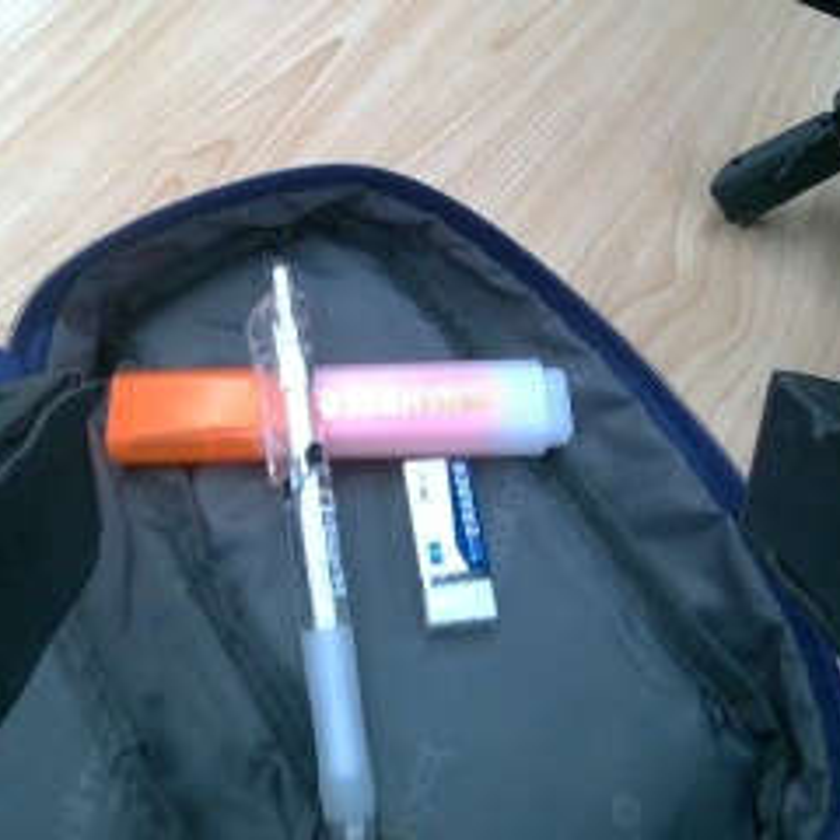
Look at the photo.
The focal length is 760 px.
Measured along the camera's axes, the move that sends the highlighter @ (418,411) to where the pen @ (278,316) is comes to 0.04 metres to the left, 0.02 metres up and 0.00 metres back.
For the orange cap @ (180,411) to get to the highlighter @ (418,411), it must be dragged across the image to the right.
